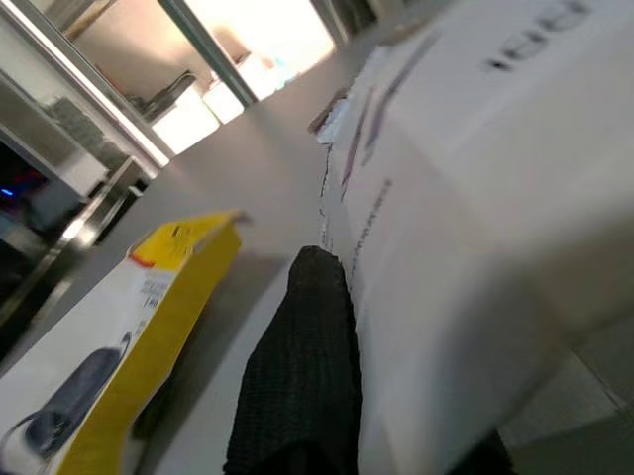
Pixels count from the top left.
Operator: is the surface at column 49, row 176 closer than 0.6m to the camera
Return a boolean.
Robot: false
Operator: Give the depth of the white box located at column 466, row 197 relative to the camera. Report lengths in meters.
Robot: Somewhere near 0.066m.
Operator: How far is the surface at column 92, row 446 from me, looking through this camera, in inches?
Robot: It's about 6.4in away.
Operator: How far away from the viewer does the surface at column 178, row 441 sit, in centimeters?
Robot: I'd estimate 18.1cm.
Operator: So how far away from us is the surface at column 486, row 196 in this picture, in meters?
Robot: 0.063m, roughly.
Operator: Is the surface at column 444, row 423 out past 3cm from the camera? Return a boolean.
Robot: true
